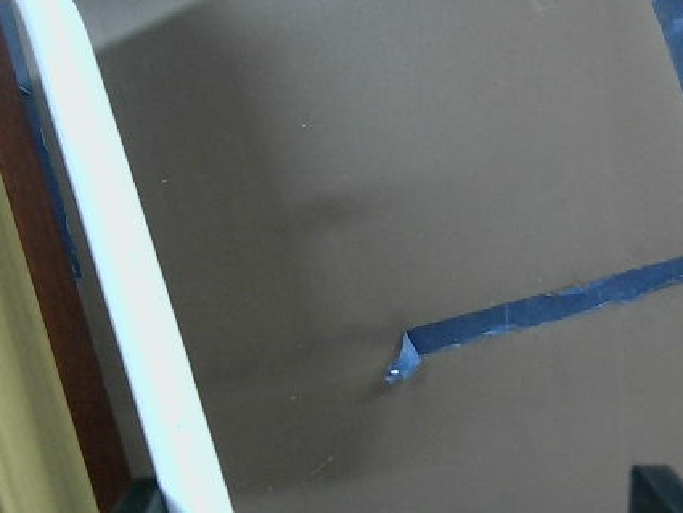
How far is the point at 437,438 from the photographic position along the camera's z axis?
0.874 feet

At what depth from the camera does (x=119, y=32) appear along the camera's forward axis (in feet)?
0.957

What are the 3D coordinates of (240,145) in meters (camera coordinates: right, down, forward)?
(-0.038, -0.042, 0.281)

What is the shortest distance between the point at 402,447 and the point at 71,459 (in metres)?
0.139

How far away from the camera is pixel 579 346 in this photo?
0.837 ft

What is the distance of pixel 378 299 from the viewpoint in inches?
10.64

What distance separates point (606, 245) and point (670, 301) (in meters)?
0.027

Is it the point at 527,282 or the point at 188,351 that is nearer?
the point at 527,282

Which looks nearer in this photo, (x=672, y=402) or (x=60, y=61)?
(x=60, y=61)

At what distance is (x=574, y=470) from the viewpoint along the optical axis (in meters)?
0.256

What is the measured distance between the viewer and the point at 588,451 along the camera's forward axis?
255mm

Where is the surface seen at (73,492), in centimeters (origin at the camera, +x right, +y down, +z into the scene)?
(-5.4, 4.8, 15.4)

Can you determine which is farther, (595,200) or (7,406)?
(595,200)

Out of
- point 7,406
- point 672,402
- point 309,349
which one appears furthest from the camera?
point 309,349

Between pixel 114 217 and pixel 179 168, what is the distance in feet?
0.494

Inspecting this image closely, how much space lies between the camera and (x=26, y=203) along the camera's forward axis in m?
0.189

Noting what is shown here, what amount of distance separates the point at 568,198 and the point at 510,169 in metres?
0.022

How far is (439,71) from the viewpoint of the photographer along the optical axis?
0.865 feet

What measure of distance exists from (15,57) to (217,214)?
108 mm

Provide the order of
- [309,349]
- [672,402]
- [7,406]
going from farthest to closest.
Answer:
[309,349] → [672,402] → [7,406]

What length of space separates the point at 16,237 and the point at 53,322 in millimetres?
33

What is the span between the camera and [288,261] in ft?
0.911

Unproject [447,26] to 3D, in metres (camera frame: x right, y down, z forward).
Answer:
(0.038, -0.082, 0.263)
